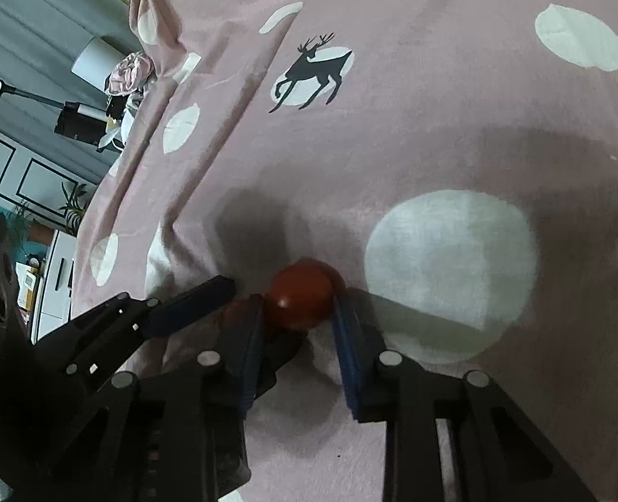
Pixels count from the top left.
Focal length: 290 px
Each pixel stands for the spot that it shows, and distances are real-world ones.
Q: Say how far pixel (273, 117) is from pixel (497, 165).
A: 154 mm.
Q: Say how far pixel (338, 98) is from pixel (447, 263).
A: 129 mm.
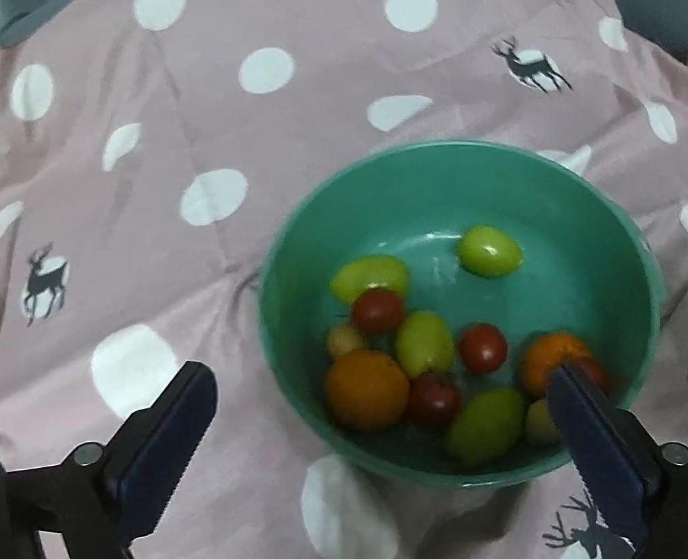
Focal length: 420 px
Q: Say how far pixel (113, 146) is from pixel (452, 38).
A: 442 mm.
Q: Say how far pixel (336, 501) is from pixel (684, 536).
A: 177 mm.
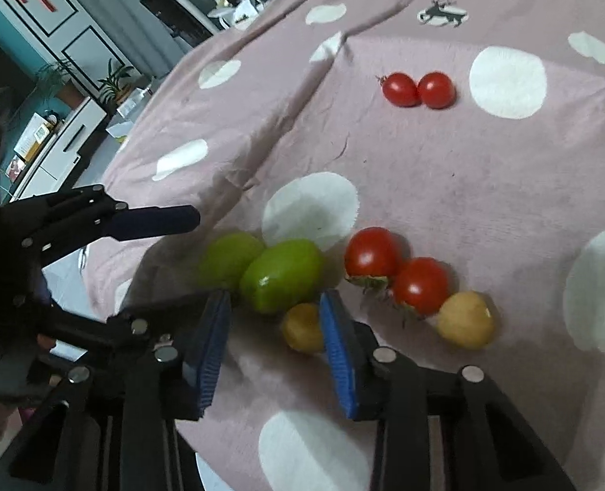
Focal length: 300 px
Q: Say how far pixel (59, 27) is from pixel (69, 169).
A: 1146 mm.
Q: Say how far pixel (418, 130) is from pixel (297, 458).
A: 219 mm.
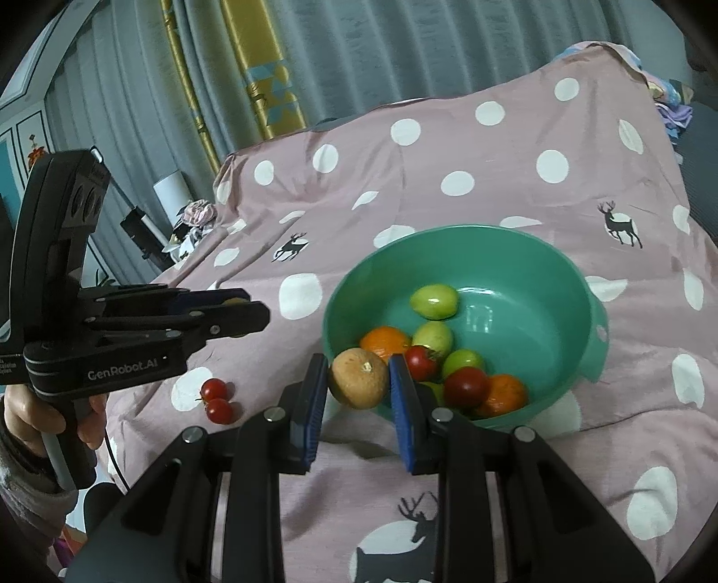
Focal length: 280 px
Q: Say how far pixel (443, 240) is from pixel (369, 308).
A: 101 mm.
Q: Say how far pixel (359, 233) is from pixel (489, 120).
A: 381 mm.
